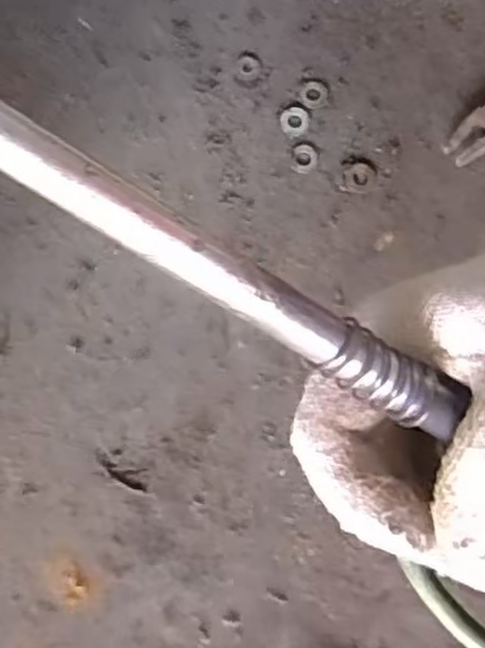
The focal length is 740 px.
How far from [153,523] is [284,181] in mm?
266

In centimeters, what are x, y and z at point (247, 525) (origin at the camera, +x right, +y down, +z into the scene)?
(0.3, 13.0, 54.6)

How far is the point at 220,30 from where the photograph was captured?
60.8cm

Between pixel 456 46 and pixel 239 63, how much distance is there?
0.611 feet

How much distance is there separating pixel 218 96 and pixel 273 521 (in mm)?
324

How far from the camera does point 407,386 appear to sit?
23.5 cm

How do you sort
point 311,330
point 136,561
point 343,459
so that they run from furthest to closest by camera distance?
1. point 136,561
2. point 343,459
3. point 311,330

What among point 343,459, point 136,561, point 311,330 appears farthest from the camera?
point 136,561

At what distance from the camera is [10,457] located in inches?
22.05

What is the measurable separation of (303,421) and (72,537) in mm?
343

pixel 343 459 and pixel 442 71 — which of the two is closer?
pixel 343 459

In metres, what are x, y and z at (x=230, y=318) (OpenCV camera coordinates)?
(-0.009, -0.006, 0.566)

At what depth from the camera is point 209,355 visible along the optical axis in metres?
0.566

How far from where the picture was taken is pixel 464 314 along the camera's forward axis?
0.237 metres

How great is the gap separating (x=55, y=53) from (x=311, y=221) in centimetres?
26.7

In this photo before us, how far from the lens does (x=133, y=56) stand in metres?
0.606

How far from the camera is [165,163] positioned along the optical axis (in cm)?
59.2

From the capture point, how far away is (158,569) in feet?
1.791

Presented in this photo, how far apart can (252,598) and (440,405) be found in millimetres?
340

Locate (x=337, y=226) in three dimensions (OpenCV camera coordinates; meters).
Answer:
(0.074, -0.078, 0.581)

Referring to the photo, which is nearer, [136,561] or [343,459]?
[343,459]

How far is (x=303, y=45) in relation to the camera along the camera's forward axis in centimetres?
60.4

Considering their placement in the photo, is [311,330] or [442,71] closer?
[311,330]
